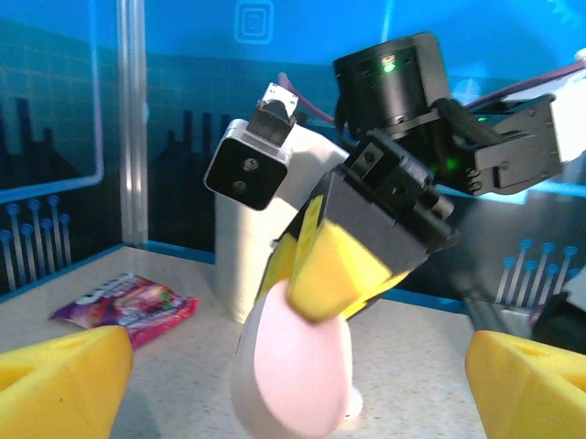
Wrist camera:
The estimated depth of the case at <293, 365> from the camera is 0.12 metres.
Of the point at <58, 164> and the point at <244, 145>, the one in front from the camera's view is the point at <244, 145>.
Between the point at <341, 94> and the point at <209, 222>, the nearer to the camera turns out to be the point at <341, 94>.
